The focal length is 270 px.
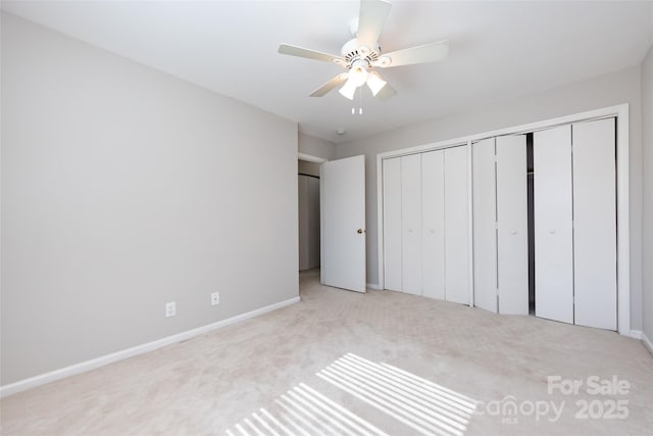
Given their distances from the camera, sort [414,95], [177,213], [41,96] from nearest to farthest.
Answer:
1. [41,96]
2. [177,213]
3. [414,95]

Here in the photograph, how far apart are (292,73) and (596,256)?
330 centimetres

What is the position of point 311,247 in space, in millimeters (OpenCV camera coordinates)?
(-330, 660, 6008)

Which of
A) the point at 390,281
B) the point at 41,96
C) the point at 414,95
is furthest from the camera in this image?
the point at 390,281

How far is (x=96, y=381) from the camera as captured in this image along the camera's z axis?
70.6 inches

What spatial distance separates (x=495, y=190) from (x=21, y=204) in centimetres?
409

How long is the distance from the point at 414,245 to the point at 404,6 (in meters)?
2.80

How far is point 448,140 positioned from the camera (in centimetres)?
338

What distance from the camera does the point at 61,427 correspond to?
1.39 meters

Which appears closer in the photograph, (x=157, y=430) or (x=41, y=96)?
(x=157, y=430)

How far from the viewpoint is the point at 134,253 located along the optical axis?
2.15m

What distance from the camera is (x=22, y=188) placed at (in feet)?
5.58

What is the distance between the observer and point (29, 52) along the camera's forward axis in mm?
1728

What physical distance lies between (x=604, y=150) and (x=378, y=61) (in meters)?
2.40

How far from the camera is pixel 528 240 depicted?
3.04m

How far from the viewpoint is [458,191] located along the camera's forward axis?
3.37 m

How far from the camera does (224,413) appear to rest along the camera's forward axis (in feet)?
4.92

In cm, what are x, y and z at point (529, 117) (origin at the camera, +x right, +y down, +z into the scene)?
(215, -106, 286)

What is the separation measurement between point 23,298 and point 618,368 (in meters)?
4.00

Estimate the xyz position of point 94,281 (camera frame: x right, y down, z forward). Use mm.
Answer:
(-1689, 460, 1960)

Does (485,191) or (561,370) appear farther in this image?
(485,191)

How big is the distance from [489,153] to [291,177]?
2.37 metres
